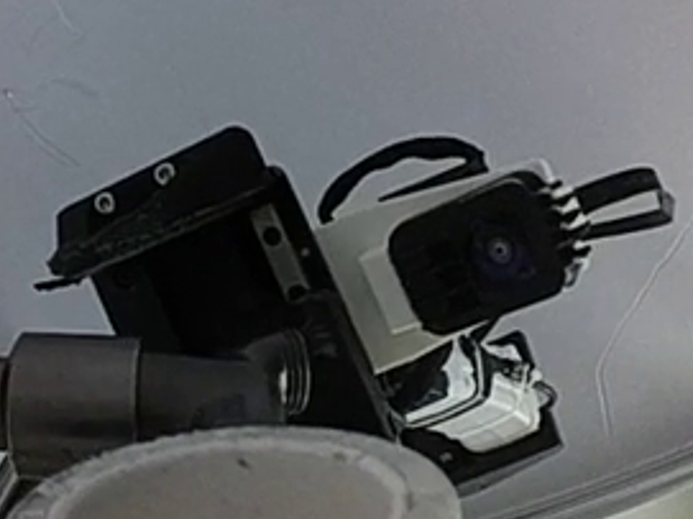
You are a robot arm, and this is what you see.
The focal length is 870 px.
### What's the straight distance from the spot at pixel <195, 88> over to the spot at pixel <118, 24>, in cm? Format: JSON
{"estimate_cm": 8.9}

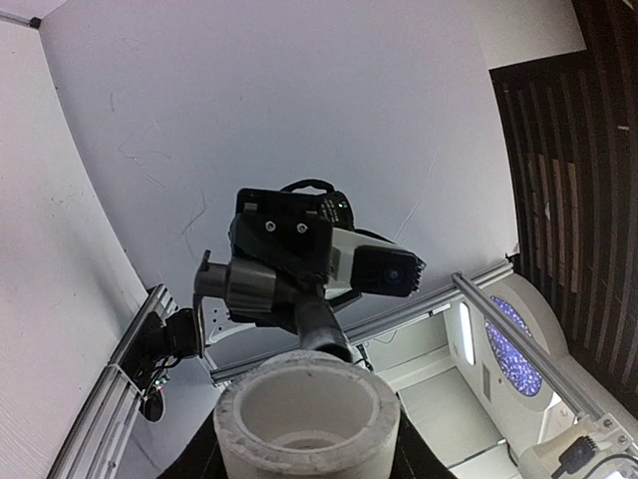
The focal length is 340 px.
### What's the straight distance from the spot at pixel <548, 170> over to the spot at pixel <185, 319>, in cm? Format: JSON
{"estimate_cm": 240.8}

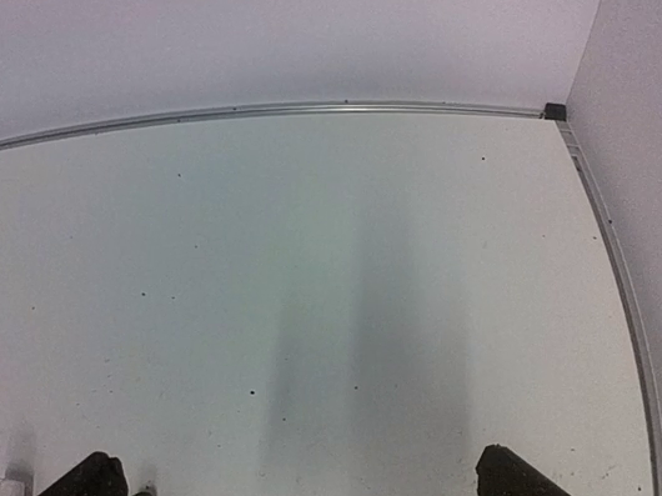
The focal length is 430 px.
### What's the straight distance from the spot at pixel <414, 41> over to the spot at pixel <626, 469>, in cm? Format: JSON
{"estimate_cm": 49.7}

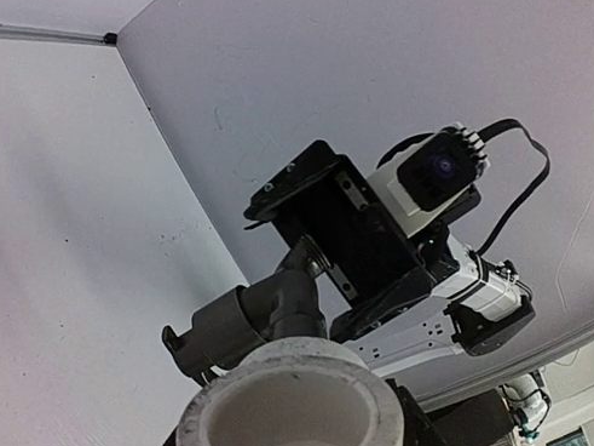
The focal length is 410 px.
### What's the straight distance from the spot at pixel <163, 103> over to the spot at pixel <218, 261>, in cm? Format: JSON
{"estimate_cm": 34.2}

